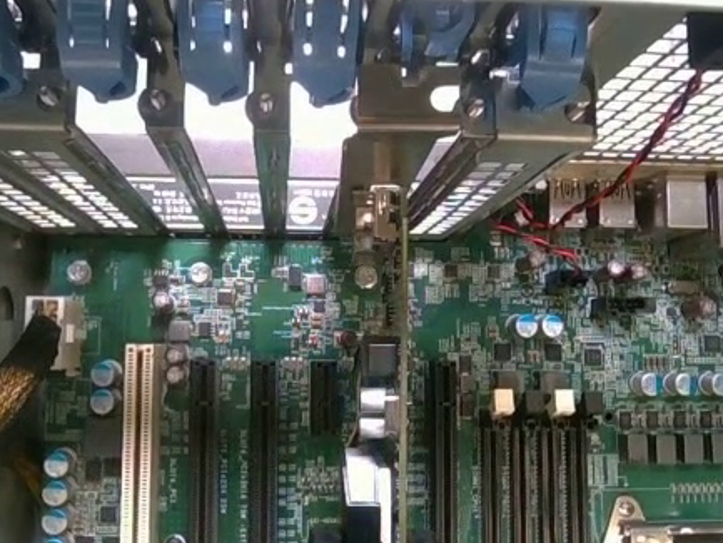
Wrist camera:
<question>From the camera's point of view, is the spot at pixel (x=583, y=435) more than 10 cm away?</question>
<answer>Yes.</answer>
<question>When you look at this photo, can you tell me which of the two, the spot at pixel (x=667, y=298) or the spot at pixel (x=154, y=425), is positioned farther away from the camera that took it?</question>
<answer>The spot at pixel (x=667, y=298) is further.</answer>
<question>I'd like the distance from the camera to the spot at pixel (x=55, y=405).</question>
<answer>Looks like 22 cm.</answer>
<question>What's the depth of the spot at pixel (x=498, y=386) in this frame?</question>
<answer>I'd say 23 cm.</answer>
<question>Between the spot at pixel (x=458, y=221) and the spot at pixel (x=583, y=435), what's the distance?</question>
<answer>9 cm</answer>
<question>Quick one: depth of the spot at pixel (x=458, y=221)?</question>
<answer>Roughly 21 cm.</answer>
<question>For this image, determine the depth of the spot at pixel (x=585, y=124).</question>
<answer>Estimated at 13 cm.</answer>
